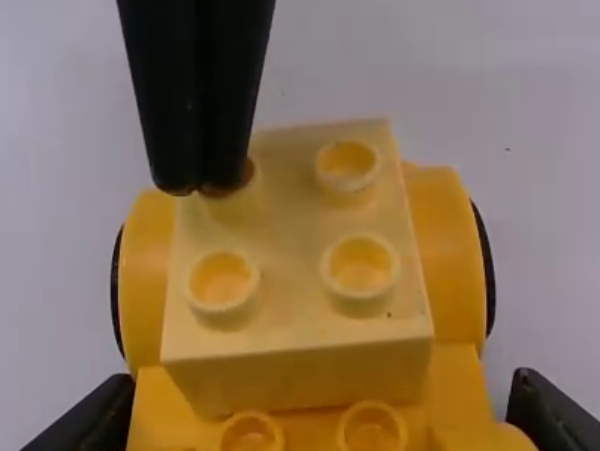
To get to the dark wheel at pixel <482, 229> in this view, which way must the block at pixel <295, 304> slide, left or right? right
Do you think the block at pixel <295, 304> is too wide for the gripper fingers if they open to 1.6 cm? Reply YES or NO. YES.
